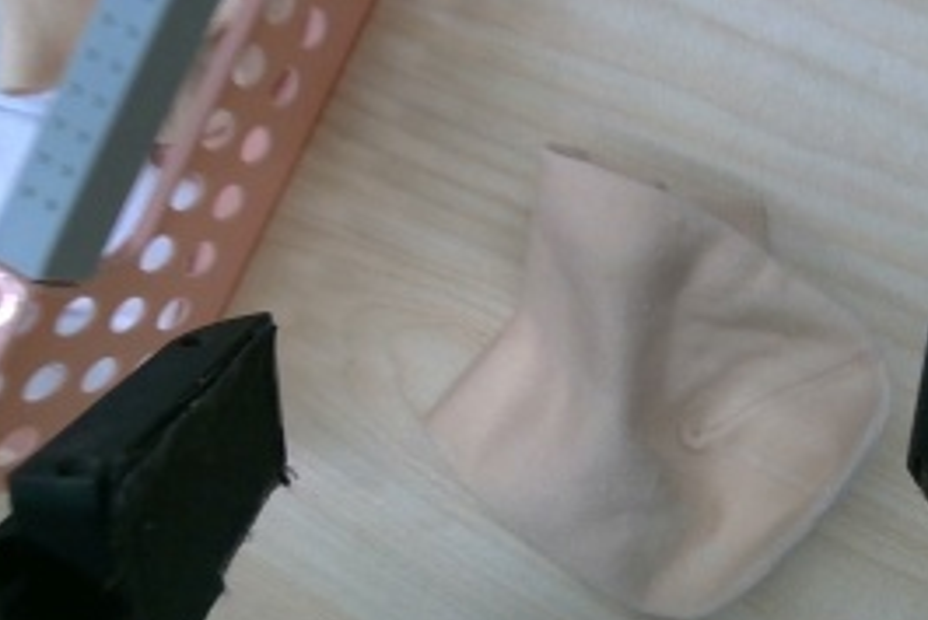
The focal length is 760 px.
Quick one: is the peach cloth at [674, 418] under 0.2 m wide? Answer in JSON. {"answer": true}
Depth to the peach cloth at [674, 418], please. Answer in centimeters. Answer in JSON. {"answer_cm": 17.7}
